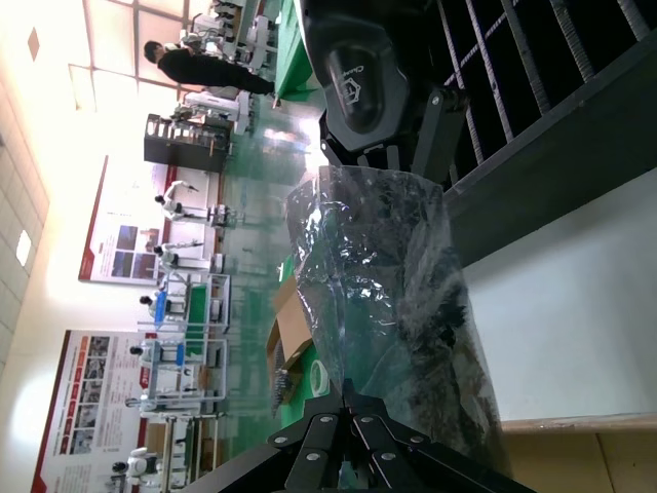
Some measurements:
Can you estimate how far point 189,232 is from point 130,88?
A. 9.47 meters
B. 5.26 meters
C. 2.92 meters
C
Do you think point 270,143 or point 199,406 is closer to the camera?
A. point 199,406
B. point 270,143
B
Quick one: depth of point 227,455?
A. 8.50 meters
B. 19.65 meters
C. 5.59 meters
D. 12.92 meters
C
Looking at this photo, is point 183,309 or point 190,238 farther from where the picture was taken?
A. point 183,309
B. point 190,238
B
